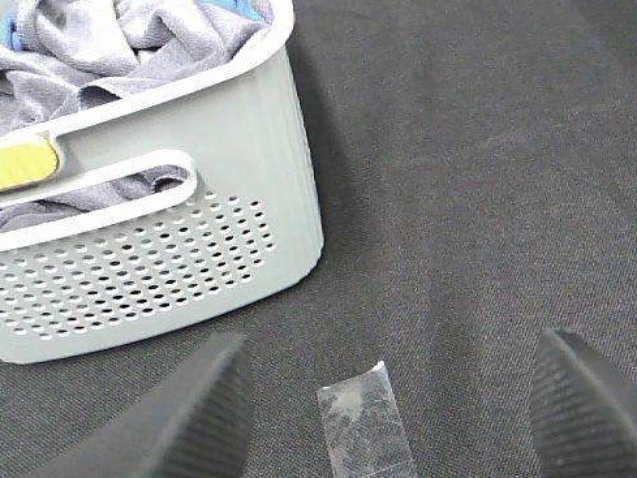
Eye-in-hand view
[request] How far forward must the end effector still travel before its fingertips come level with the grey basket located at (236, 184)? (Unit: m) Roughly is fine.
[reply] 0.23
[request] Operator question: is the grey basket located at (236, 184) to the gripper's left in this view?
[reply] Yes.
